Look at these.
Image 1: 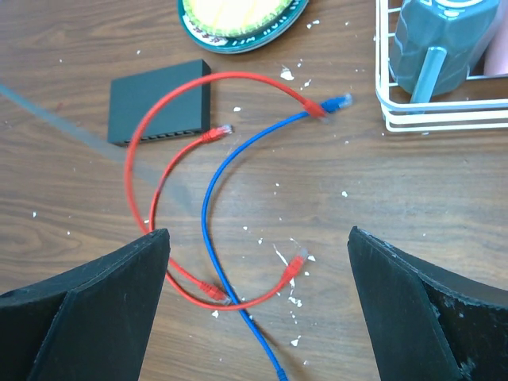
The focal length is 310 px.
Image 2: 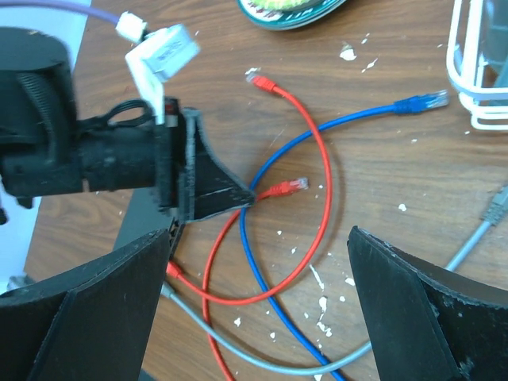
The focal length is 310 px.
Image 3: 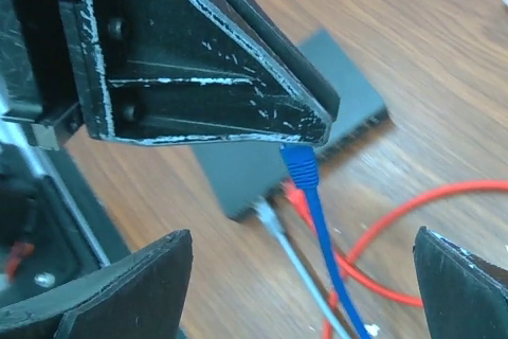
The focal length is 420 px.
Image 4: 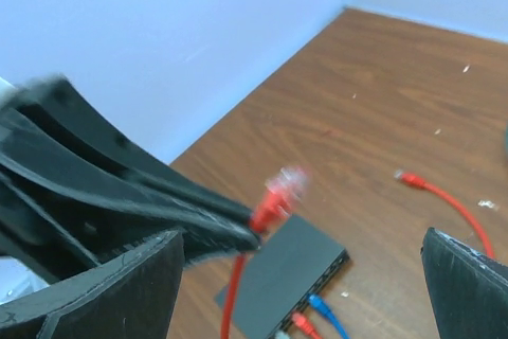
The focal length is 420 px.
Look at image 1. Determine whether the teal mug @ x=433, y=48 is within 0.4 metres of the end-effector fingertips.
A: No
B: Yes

B

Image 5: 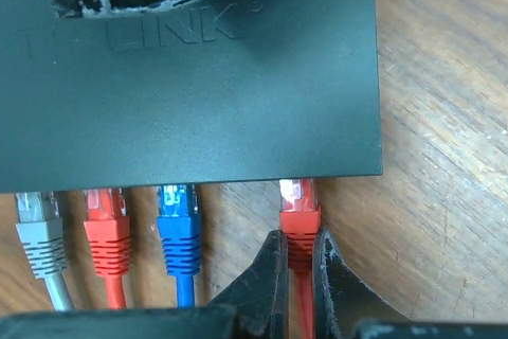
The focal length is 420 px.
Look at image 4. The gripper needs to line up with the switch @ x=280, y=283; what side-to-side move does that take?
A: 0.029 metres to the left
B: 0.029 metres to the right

A

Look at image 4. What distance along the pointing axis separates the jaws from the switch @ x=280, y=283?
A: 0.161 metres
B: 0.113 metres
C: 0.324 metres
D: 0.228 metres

A

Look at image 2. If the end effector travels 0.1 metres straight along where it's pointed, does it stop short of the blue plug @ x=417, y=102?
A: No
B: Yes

B

